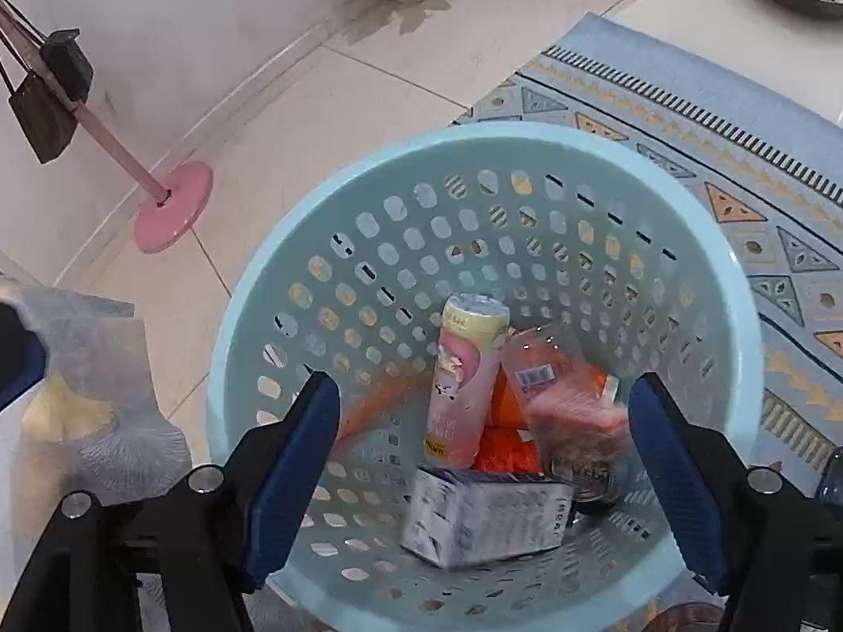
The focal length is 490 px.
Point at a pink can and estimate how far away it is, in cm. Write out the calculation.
Pixel: (465, 380)
Edge pixels: (434, 377), (493, 386)
Span in the image = √((493 − 434)² + (386 − 377)²) = 60 px
Real span ≈ 4.4 cm
Depth = focal length × real span ÷ span in the image = 490 × 4.4 ÷ 60 = 35.9 cm
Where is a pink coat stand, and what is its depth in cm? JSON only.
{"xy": [172, 215], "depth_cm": 132.1}
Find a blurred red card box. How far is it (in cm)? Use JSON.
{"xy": [507, 452], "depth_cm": 35.6}
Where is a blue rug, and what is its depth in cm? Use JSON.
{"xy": [806, 222], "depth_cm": 45.0}
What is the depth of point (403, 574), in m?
0.21
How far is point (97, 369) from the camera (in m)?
0.19
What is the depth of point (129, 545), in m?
0.05
